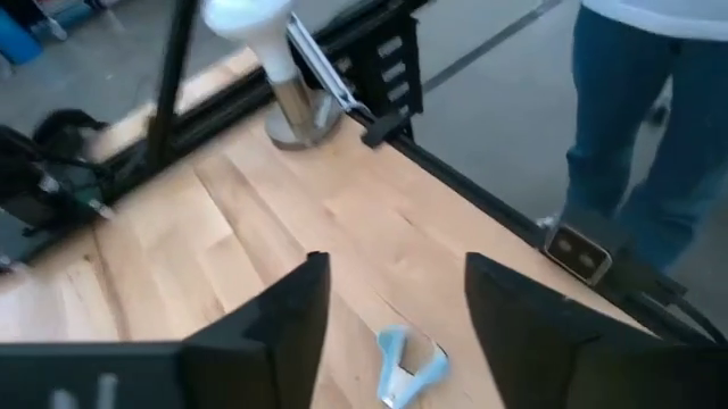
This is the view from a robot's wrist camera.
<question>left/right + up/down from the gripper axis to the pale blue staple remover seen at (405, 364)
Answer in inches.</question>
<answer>right: 0.7 inches, down: 6.0 inches</answer>
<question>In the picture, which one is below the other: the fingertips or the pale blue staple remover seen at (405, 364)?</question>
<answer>the pale blue staple remover seen at (405, 364)</answer>
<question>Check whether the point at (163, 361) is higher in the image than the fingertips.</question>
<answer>no</answer>
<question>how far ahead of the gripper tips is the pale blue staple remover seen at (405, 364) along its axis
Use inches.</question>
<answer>~5.0 inches</answer>
